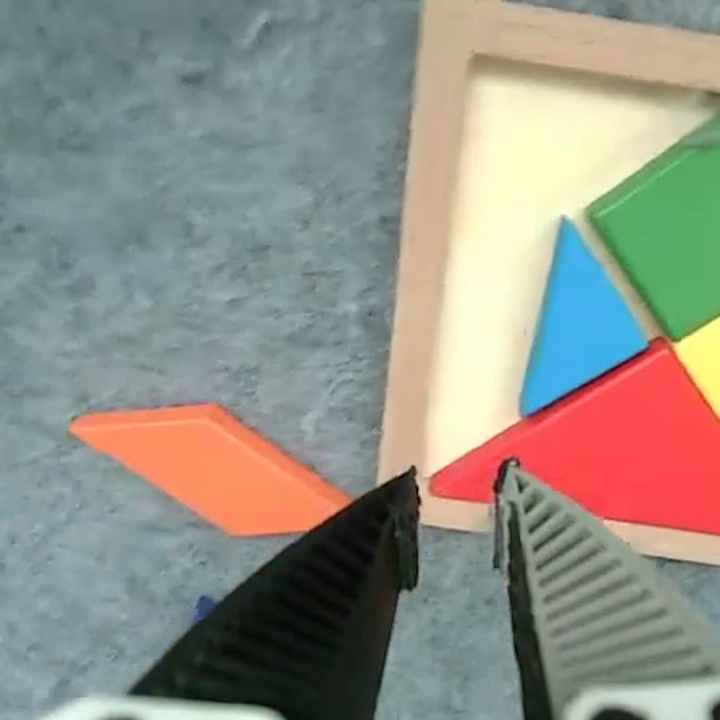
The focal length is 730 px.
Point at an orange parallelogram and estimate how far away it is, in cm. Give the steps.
Location: (209, 465)
Opposite edges: (182, 504), (237, 418)
Apparent span = √((237 − 182)² + (504 − 418)²) = 102 px
True span ≈ 2.7 cm
Depth = focal length × true span ÷ apparent span = 730 × 2.7 ÷ 102 = 19.3 cm
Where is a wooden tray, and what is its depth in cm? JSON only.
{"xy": [446, 194], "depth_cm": 15.7}
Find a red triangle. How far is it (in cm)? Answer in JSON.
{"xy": [643, 460], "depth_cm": 17.7}
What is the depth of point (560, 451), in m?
0.177
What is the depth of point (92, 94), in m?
0.154
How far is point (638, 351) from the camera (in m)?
0.166
